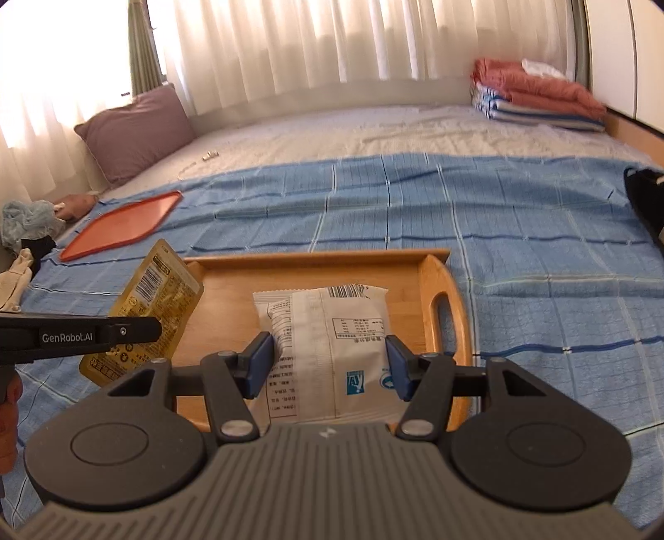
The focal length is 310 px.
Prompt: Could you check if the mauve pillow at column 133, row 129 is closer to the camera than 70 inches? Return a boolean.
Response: true

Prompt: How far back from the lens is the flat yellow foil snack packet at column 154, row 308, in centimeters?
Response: I'd estimate 21.1 centimeters.

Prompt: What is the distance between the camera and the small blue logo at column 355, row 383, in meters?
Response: Roughly 0.127 meters from the viewpoint.

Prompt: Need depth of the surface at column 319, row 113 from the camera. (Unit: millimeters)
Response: That's 1391 millimeters.

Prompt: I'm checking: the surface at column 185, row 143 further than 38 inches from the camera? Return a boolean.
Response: true

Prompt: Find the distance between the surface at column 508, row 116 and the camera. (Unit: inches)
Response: The camera is 36.7 inches from the surface at column 508, row 116.

